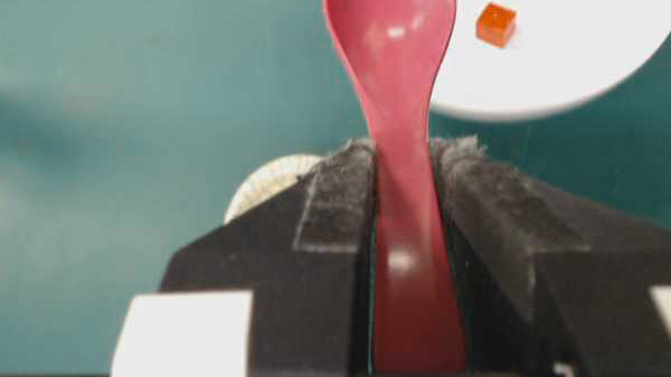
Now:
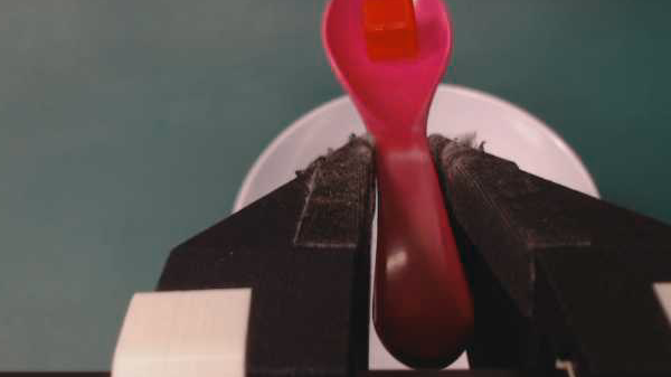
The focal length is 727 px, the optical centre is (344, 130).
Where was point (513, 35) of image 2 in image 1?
out of view
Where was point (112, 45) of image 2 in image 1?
out of view
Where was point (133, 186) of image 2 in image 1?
out of view
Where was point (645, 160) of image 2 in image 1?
out of view
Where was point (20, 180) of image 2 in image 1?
out of view
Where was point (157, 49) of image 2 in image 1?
out of view
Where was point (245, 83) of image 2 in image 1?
out of view
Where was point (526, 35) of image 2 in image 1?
out of view
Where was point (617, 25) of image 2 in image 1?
out of view
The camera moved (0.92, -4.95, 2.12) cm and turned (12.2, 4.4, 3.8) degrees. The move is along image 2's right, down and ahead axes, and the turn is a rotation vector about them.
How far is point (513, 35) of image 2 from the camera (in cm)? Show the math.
Same point in image 1: out of view, so can't triangulate
Depth: about 46.4 cm
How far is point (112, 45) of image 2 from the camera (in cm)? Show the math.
Same point in image 1: out of view, so can't triangulate
Depth: about 48.8 cm
